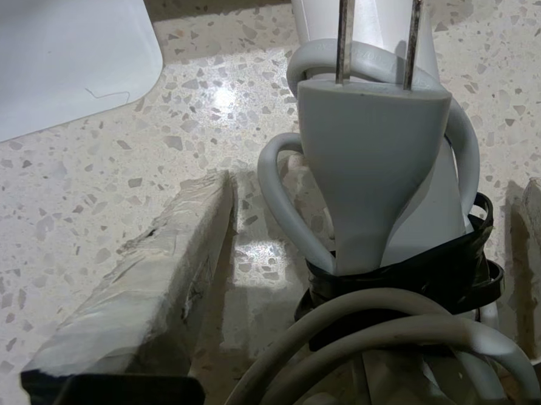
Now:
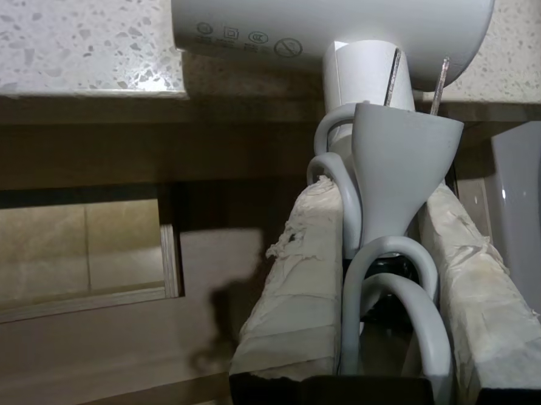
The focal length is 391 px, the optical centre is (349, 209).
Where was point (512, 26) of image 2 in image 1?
out of view
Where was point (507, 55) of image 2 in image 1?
out of view
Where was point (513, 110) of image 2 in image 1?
out of view
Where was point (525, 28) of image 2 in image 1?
out of view
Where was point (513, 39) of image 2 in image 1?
out of view
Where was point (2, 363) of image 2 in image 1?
out of view
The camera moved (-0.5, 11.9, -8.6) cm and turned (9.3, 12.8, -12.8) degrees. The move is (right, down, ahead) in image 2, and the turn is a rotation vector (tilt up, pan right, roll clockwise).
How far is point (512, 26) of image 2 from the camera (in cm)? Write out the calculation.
Same point in image 1: out of view, so can't triangulate
Estimated depth ≈ 19.5 cm
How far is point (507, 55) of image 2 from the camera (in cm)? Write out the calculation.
Same point in image 1: out of view, so can't triangulate
Estimated depth ≈ 19.3 cm
